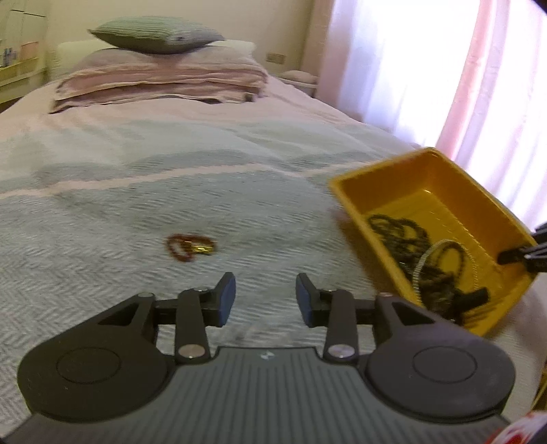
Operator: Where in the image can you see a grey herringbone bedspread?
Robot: (103, 212)
